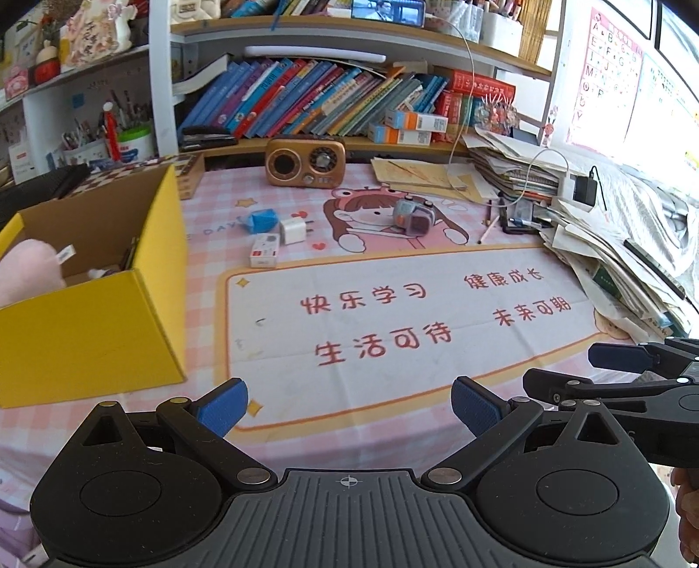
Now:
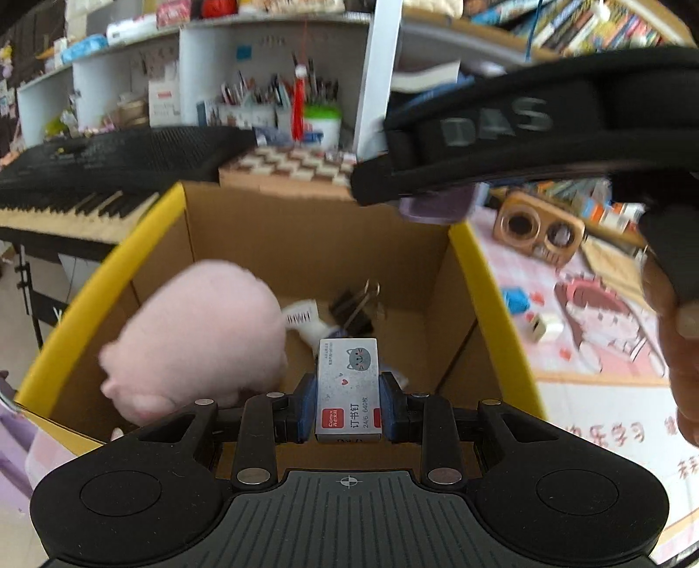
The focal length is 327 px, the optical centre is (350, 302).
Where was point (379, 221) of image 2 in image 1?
[124, 192]
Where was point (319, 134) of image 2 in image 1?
[135, 151]
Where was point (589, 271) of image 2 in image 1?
[376, 183]
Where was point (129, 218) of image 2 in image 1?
[6, 257]
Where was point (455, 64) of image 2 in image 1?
[224, 57]
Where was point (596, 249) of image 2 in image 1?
[391, 165]
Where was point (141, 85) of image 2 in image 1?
[5, 152]
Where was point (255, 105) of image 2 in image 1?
[90, 143]
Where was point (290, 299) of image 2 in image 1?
[98, 269]
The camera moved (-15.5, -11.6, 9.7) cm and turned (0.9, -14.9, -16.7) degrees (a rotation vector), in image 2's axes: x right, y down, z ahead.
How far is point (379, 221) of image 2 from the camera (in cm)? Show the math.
Match in image 1: (124, 192)
Lens distortion: too large to triangulate
Depth by eye ≈ 25.3 cm
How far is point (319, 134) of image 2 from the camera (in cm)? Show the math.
Match in image 1: (135, 151)
Lens distortion: too large to triangulate
Depth by eye ≈ 57.1 cm
